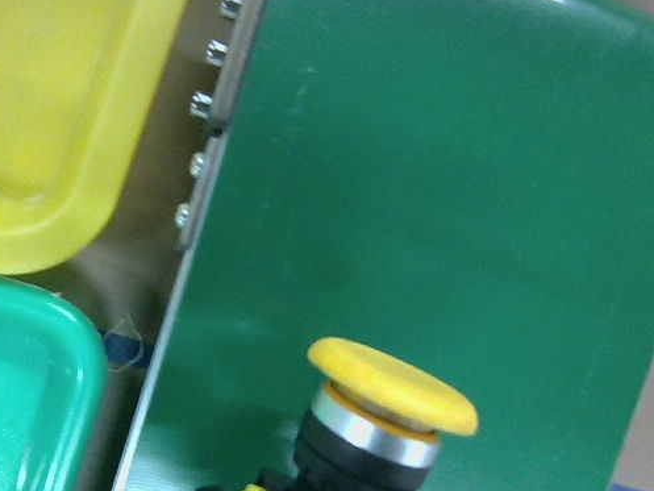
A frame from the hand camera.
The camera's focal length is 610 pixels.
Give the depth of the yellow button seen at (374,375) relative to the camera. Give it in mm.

131 millimetres

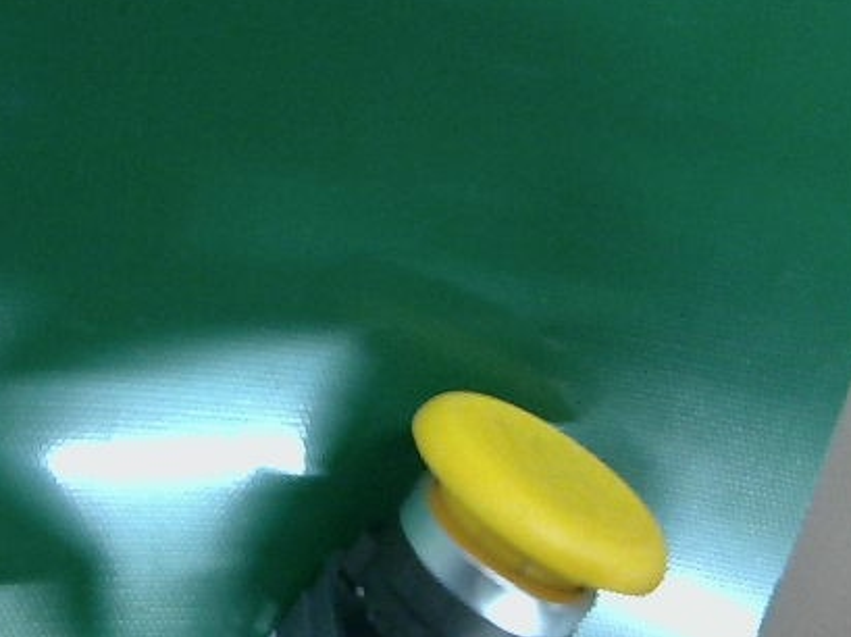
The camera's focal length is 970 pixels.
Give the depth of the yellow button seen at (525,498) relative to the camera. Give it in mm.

120 millimetres

